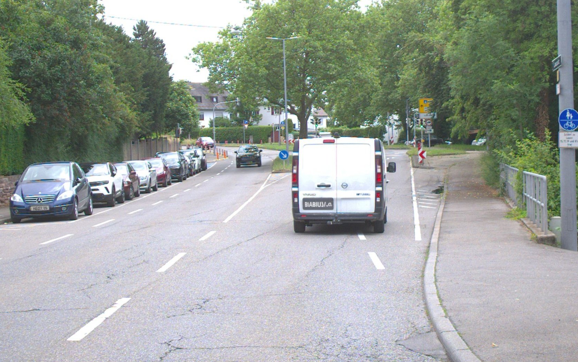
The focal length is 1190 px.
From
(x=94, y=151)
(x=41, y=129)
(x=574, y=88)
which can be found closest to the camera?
(x=574, y=88)

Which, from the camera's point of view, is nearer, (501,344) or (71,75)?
(501,344)

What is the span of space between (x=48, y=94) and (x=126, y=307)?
3162 centimetres

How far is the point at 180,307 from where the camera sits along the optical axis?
39.1ft

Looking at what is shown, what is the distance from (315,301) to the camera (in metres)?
12.4

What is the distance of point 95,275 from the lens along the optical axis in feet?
49.5

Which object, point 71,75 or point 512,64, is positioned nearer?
point 512,64

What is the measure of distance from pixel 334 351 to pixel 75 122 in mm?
35243

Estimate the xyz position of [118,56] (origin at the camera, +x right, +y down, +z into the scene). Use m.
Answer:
(-7.83, -5.68, 54.74)

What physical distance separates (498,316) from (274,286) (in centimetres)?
355

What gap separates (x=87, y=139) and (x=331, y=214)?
2985 cm

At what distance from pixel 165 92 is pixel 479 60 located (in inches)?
1707

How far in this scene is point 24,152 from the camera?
4110 cm

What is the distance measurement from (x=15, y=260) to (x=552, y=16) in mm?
23156

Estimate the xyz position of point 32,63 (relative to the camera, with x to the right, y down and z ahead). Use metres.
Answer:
(-9.14, -4.16, 42.44)

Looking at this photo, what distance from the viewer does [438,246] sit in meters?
20.2

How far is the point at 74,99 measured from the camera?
1697 inches

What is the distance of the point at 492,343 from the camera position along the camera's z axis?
30.6 feet

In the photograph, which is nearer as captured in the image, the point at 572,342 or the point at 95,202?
the point at 572,342

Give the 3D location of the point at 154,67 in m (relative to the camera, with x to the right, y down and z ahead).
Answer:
(-8.61, -7.23, 76.36)

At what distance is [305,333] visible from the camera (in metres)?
10.1

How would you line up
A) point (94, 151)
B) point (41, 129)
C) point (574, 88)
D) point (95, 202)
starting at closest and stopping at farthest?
point (95, 202) → point (574, 88) → point (41, 129) → point (94, 151)

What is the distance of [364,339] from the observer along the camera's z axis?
9931mm
